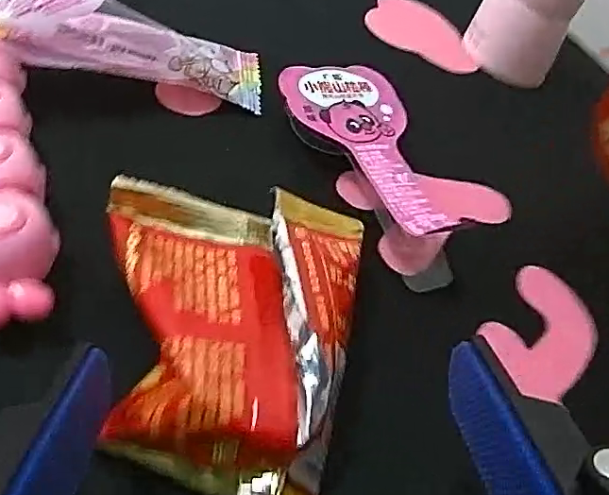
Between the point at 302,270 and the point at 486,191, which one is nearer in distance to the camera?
the point at 302,270

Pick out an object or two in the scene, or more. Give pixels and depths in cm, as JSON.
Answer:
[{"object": "pink cup", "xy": [529, 21], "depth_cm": 26.8}, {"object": "pink lollipop-shaped packet", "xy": [359, 125], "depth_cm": 21.1}, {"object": "long pink wrapper", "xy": [123, 49], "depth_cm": 18.8}]

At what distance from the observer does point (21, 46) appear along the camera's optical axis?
0.175m

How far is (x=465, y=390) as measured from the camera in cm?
10.6

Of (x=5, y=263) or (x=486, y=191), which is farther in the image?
(x=486, y=191)

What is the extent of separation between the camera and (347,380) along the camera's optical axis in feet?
0.535

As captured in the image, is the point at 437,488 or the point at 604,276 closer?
the point at 437,488

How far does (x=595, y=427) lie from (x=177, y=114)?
187 millimetres

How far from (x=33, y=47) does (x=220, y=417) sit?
5.55 inches

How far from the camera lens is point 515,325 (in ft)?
0.626

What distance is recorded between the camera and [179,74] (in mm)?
203

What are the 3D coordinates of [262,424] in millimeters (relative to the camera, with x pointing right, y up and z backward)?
(-9, -38, -119)

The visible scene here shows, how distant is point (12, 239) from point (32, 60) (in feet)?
0.263

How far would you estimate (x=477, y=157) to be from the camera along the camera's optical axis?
9.60 inches

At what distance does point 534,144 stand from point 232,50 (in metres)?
0.149

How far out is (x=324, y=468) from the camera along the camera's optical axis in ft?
0.475

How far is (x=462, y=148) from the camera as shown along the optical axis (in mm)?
244

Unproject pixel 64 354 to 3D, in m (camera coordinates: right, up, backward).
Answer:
(-0.063, -0.029, -0.143)
